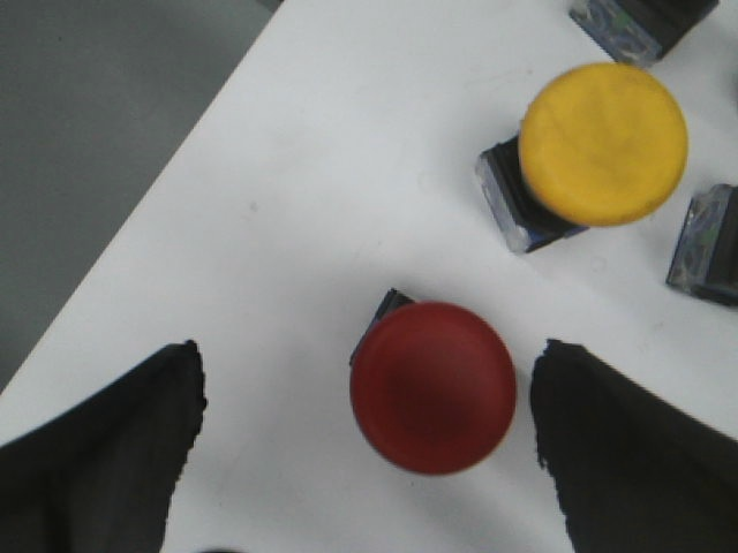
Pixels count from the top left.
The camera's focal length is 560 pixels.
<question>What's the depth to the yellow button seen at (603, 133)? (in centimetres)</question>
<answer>The camera is 13.1 centimetres from the yellow button seen at (603, 133).</answer>
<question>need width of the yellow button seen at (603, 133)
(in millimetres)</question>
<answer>It's about 38 millimetres across.</answer>
